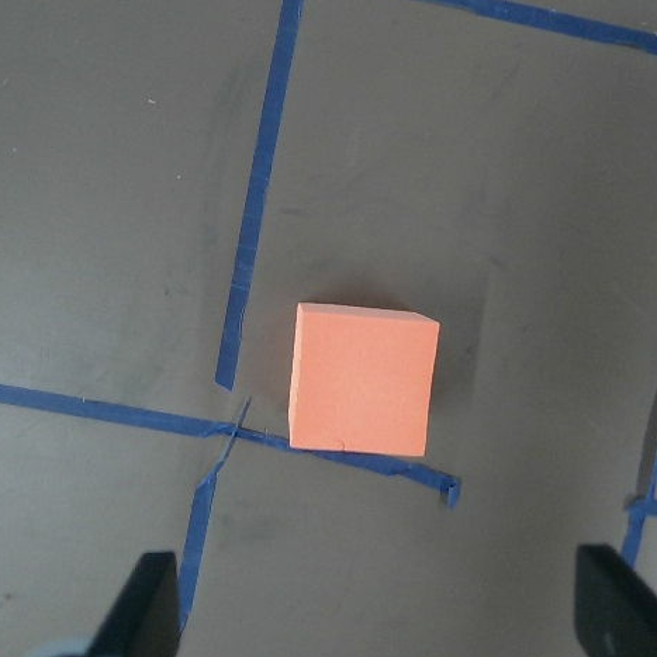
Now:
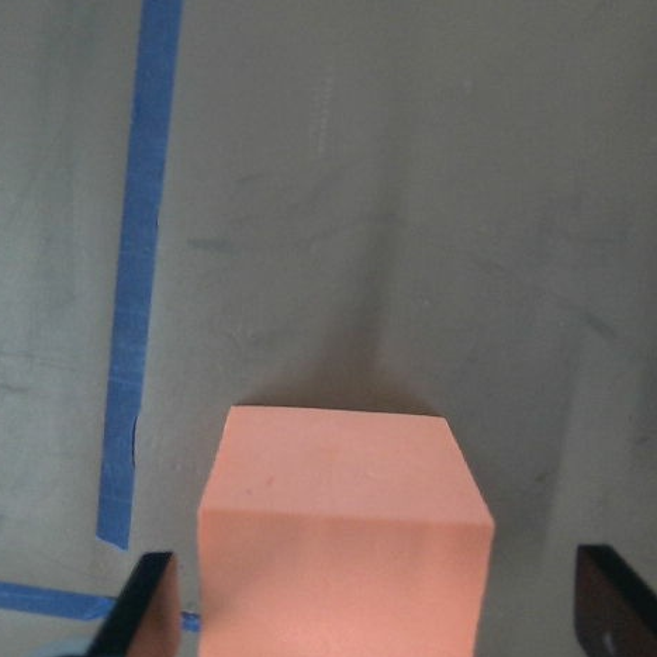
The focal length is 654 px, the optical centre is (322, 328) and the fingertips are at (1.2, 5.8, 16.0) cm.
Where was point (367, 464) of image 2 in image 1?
[377, 315]
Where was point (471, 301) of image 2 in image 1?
[429, 247]
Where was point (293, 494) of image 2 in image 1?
[344, 315]
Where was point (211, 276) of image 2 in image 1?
[291, 229]
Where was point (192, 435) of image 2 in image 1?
[274, 320]
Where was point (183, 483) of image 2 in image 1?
[268, 349]
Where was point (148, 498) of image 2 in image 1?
[247, 359]
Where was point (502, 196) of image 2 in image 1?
[445, 191]
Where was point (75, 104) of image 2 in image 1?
[227, 136]
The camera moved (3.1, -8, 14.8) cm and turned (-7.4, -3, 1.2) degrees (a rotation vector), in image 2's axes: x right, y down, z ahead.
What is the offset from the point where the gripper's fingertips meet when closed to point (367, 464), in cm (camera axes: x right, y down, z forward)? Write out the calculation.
Match in image 1: (377, 315)
Lens distortion: small
With the camera's turn undone = (377, 315) rotated by (7.4, 3, -1.2) degrees = (411, 228)
Shift in y = 228 - 464 = -236 px
Pixels from centre = 228 - 328 = -100 px
Depth = (focal length * move down - pixels from centre * move ahead) / shift = (654 * (-8) - (-100) * 14.8) / (-236) = (-5232 - (-1480)) / (-236) = -3752 / (-236) = 15.9 cm
Right of the camera = (x - centre x) * depth / focal length = (367 - 322) * 15.9 / 654 = 1.1 cm
Down from the camera = (y - centre y) * depth / focal length = (464 - 328) * 15.9 / 654 = 3.3 cm
From the fingertips = (right, down, depth) - fingertips = (1.1, 3.3, 15.9) - (1.2, 5.8, 16.0) = (-0.1, -2.5, -0.1) cm
Between the fingers? no
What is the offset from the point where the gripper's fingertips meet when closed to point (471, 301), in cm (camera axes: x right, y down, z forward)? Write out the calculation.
Match in image 1: (429, 247)
Lens distortion: small
With the camera's turn undone = (429, 247) rotated by (7.4, 3, -1.2) degrees = (465, 155)
Shift in y = 155 - 301 = -146 px
Pixels from centre = 155 - 328 = -173 px
Depth = (focal length * move down - pixels from centre * move ahead) / shift = (654 * (-8) - (-173) * 14.8) / (-146) = (-5232 - (-2560.4)) / (-146) = -2671.6 / (-146) = 18.3 cm
Right of the camera = (x - centre x) * depth / focal length = (471 - 322) * 18.3 / 654 = 4.2 cm
Down from the camera = (y - centre y) * depth / focal length = (301 - 328) * 18.3 / 654 = -0.8 cm
From the fingertips = (right, down, depth) - fingertips = (4.2, -0.8, 18.3) - (1.2, 5.8, 16.0) = (3.0, -6.6, 2.3) cm
Between the fingers? no
